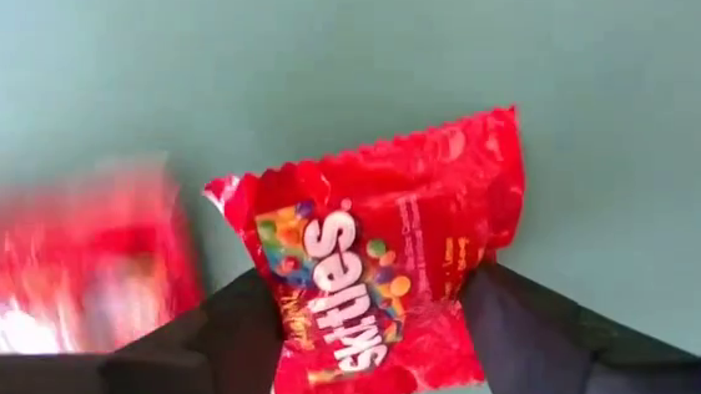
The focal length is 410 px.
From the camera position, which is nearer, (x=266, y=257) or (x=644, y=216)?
(x=266, y=257)

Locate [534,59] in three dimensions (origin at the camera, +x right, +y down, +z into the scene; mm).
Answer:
(46, -34, 102)

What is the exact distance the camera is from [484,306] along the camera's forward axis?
3.53 inches

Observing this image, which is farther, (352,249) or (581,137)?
(581,137)

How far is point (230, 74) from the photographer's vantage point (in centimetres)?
10.2

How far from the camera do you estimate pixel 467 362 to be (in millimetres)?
109

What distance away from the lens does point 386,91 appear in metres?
0.105

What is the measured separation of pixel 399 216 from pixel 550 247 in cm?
6.7

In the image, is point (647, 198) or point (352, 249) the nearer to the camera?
point (352, 249)

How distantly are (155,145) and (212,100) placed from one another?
0.84 inches

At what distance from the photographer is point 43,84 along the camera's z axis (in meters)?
0.101

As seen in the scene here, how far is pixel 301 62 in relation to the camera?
0.102 meters

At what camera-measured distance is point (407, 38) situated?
0.099 metres

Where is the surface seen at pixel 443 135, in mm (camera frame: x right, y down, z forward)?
(20, -14, 90)

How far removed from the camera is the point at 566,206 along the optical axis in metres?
0.121

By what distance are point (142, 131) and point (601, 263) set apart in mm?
143

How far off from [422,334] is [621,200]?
0.235 feet

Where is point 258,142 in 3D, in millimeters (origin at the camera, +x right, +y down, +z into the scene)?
(-25, -15, 110)

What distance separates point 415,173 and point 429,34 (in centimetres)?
3.7

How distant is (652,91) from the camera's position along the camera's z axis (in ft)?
0.344
